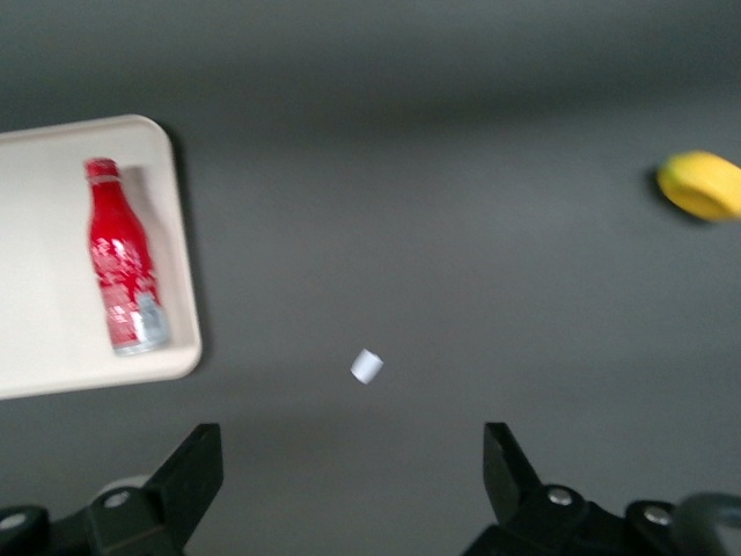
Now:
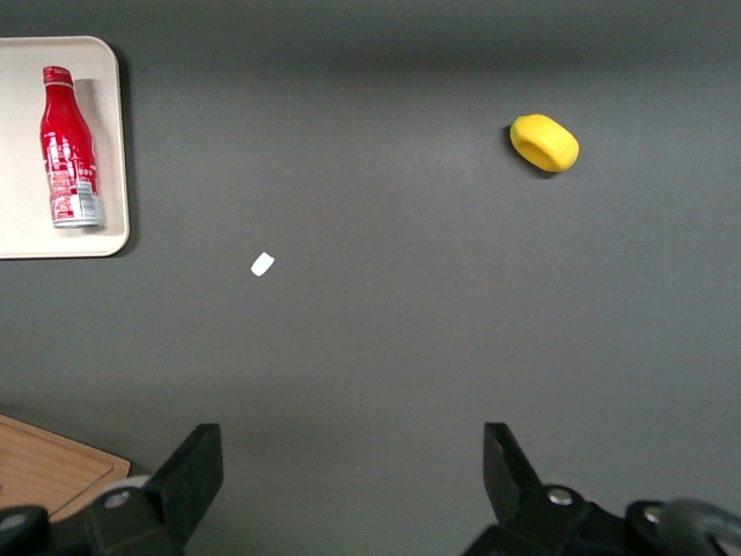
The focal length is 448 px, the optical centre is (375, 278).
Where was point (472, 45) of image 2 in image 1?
[595, 75]
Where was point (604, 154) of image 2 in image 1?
out of view
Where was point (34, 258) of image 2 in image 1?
[90, 386]
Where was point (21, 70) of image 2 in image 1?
[58, 165]
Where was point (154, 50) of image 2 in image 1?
[210, 123]
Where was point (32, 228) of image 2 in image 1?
[86, 353]
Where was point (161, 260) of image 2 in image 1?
[242, 373]
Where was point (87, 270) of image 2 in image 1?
[154, 394]
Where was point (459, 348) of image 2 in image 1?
[616, 443]
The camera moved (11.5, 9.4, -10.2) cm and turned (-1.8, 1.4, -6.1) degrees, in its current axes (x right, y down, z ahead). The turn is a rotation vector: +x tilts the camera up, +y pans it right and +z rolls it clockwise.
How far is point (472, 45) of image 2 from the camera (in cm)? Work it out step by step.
Match in image 1: (595, 75)
Lens distortion: small
With the camera's turn undone = (595, 75) rotated by (1.8, -1.4, 6.1) degrees = (606, 85)
Parallax in x = 606 - 472 = 134 px
Pixels from centre = 606 - 375 = 231 px
Depth = (focal length × move right - pixels from centre × move ahead) / parallax = (448 × 11.5 - 231 × (-10.2)) / 134 = (5152 - (-2356.2)) / 134 = 7508.2 / 134 = 56.0 cm
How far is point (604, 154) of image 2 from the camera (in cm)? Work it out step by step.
Match in image 1: out of view, so can't triangulate
Estimated depth ≈ 56.2 cm
